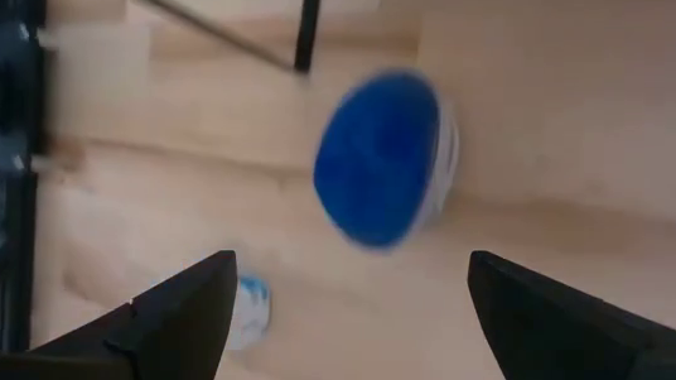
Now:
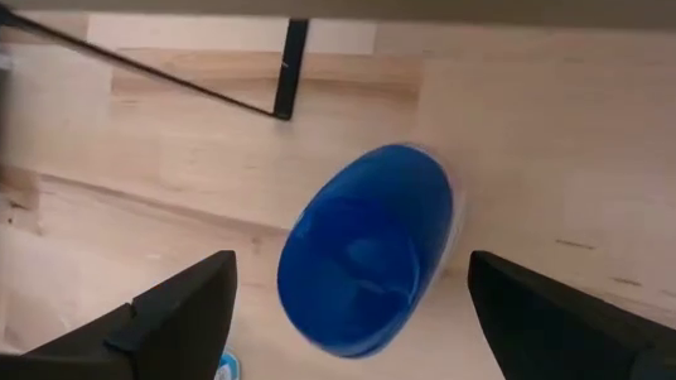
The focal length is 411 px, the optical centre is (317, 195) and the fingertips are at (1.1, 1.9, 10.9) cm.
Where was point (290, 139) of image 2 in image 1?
[308, 91]
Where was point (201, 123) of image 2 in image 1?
[230, 82]
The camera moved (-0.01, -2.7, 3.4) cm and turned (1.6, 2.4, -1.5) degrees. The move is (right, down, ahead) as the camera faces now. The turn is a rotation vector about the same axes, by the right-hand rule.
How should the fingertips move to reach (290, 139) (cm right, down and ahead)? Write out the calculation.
Match in image 1: (308, 91)
Lens distortion: small
Without the rotation = (308, 91) rotated by (-1.6, -2.4, 1.5) degrees = (293, 103)
Disparity in y = 103 - 139 = -36 px
Pixels from centre = 103 - 195 = -92 px
Depth = (focal length * move down - pixels from centre * move ahead) / disparity = (411 * (-2.7) - (-92) * 3.4) / (-36) = (-1109.7 - (-312.8)) / (-36) = -796.9 / (-36) = 22.1 cm
Right of the camera = (x - centre x) * depth / focal length = (290 - 317) * 22.1 / 411 = -1.5 cm
Down from the camera = (y - centre y) * depth / focal length = (139 - 195) * 22.1 / 411 = -3.0 cm
Offset = (right, down, depth) - fingertips = (-1.5, -3.0, 22.1) - (1.1, 1.9, 10.9) = (-2.6, -4.9, 11.2) cm
Between the fingers? no
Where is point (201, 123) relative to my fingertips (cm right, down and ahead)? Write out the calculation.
Match in image 1: (230, 82)
Lens distortion: small
Without the rotation = (230, 82) rotated by (-1.6, -2.4, 1.5) degrees = (215, 91)
Disparity in y = 91 - 123 = -32 px
Pixels from centre = 91 - 195 = -104 px
Depth = (focal length * move down - pixels from centre * move ahead) / disparity = (411 * (-2.7) - (-104) * 3.4) / (-32) = (-1109.7 - (-353.6)) / (-32) = -756.1 / (-32) = 23.6 cm
Right of the camera = (x - centre x) * depth / focal length = (201 - 317) * 23.6 / 411 = -6.7 cm
Down from the camera = (y - centre y) * depth / focal length = (123 - 195) * 23.6 / 411 = -4.1 cm
Offset = (right, down, depth) - fingertips = (-6.7, -4.1, 23.6) - (1.1, 1.9, 10.9) = (-7.8, -6.0, 12.7) cm
Between the fingers? no
